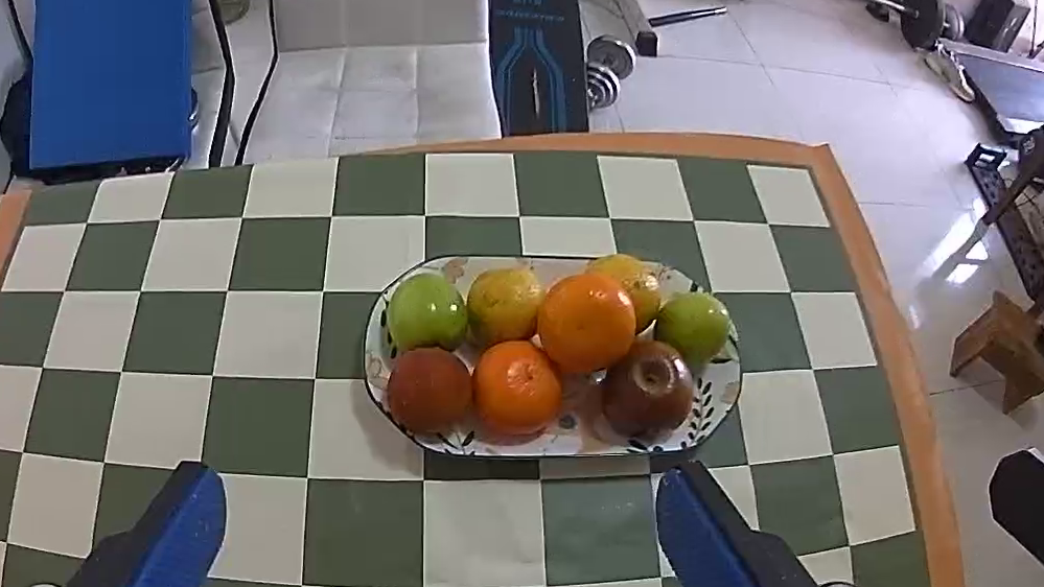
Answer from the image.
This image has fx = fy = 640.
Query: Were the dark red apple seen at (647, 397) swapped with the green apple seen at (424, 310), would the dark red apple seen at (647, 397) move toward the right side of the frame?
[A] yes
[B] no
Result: B
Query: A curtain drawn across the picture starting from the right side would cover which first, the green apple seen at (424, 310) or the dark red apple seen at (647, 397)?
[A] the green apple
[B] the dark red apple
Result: B
